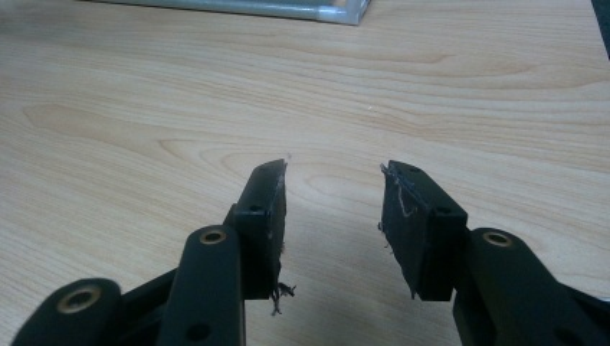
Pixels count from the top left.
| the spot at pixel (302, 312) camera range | 4.8 in |
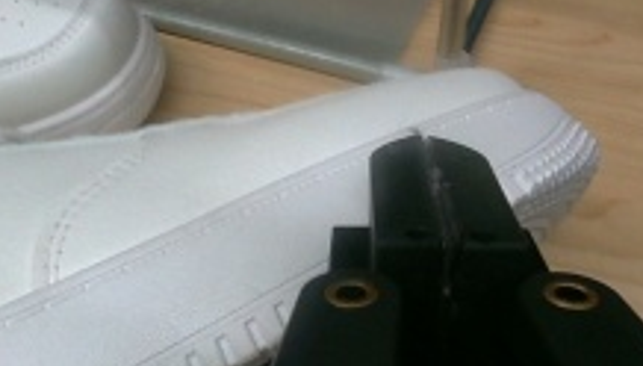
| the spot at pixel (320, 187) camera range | 5.0 in |
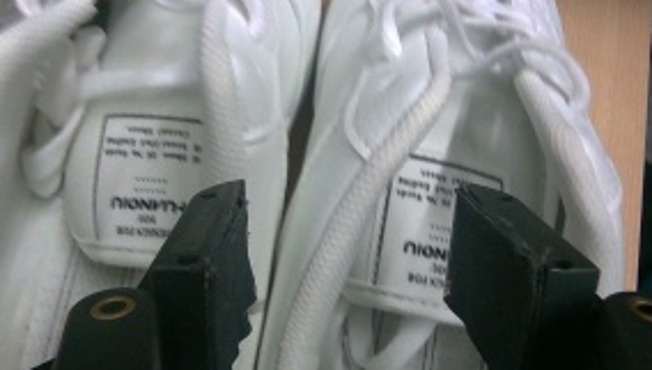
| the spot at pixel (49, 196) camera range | 6.2 in |
